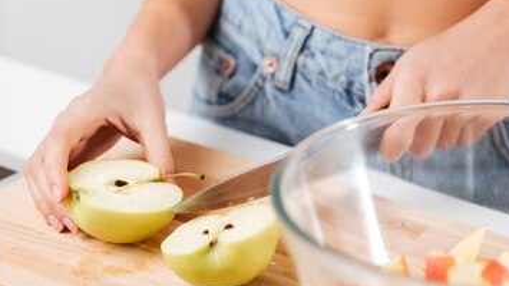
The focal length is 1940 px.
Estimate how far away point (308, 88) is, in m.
1.531
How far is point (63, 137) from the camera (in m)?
1.386
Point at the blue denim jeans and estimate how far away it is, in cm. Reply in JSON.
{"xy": [340, 81], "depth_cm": 150.9}
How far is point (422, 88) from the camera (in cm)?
135.4
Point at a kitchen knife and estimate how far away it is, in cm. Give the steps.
Pixel: (232, 190)
Edges: (175, 211), (287, 154)
Size in pixels = √((287 - 175)² + (211 - 154)²) = 126 px
Real size ≈ 8.7 cm
Depth = focal length × real size / size in pixels = 1940 × 8.7 / 126 = 134.0 cm
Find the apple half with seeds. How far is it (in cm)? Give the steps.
Pixel: (224, 246)
Edges: (168, 265), (278, 229)
Size in pixels = √((278 - 168)² + (265 - 229)²) = 116 px
Real size ≈ 7.6 cm
Depth = focal length × real size / size in pixels = 1940 × 7.6 / 116 = 127.1 cm
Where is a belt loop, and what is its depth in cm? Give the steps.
Pixel: (291, 53)
Edges: (278, 88), (304, 20)
Size in pixels = √((304 - 278)² + (88 - 20)²) = 73 px
Real size ≈ 5.7 cm
Depth = focal length × real size / size in pixels = 1940 × 5.7 / 73 = 151.5 cm
